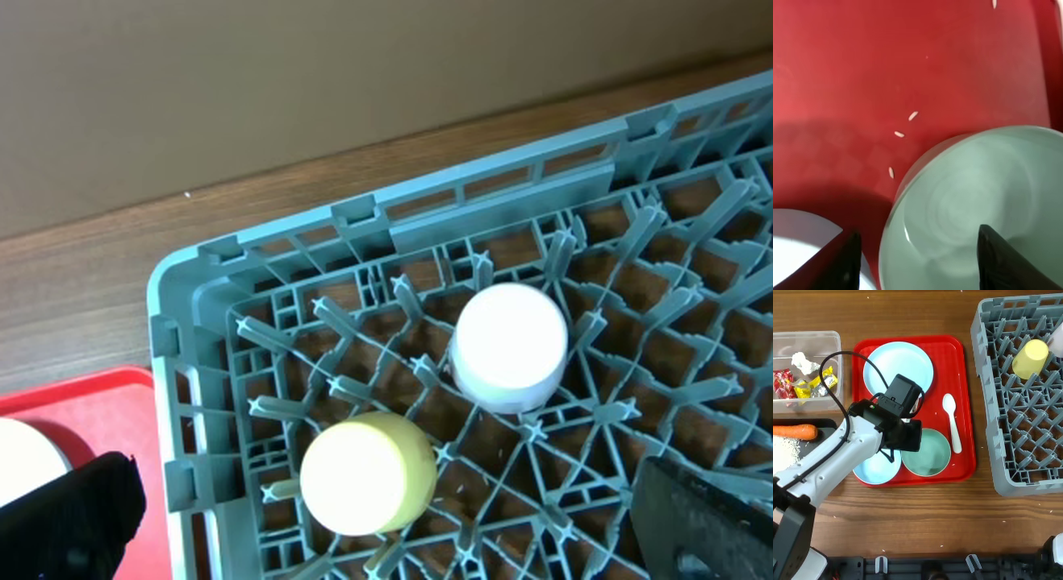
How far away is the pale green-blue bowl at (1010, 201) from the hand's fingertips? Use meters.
0.092 m.
